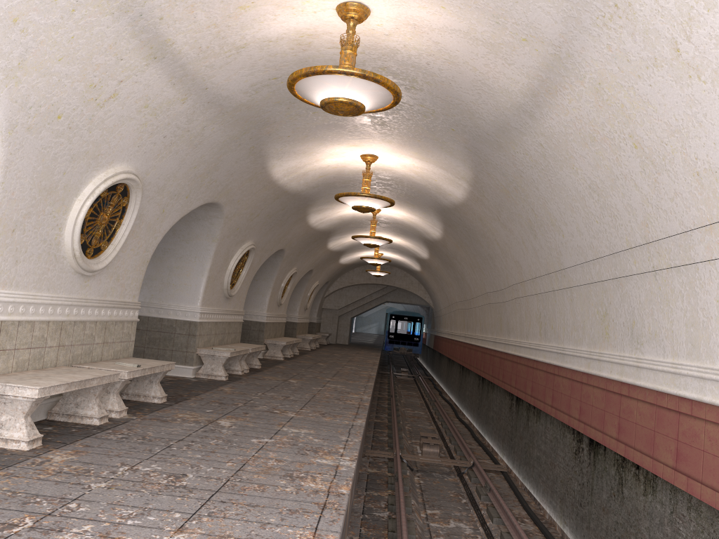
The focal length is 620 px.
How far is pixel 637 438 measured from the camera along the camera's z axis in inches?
216

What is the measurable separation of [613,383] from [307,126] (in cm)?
510

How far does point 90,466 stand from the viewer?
15.3 ft

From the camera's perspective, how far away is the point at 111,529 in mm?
3450

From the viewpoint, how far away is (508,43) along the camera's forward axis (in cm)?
518

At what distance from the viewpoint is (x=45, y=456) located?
4.80 m

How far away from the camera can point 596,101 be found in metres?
4.91

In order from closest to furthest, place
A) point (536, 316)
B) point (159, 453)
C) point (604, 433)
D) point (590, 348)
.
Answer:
point (159, 453) < point (604, 433) < point (590, 348) < point (536, 316)

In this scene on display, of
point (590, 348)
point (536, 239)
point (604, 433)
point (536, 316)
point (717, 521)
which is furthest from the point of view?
point (536, 316)

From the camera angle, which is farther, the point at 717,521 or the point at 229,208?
the point at 229,208

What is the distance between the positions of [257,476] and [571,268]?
4503 millimetres

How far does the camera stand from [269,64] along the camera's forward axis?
21.2ft

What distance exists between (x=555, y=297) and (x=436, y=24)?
430 centimetres

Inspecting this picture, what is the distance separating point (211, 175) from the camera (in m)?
8.56

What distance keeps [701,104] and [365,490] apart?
6.54m

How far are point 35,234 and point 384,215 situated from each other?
35.9 ft

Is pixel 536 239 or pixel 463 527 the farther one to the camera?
pixel 536 239

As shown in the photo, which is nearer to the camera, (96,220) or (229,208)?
(96,220)

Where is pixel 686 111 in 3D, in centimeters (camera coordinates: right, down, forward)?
(209, -101, 398)

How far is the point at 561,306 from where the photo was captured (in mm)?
8102

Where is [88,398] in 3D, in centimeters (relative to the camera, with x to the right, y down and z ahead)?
(-270, 129, 620)

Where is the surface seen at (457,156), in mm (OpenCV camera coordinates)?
(1379, -1587, 8767)

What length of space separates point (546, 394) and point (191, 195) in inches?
221
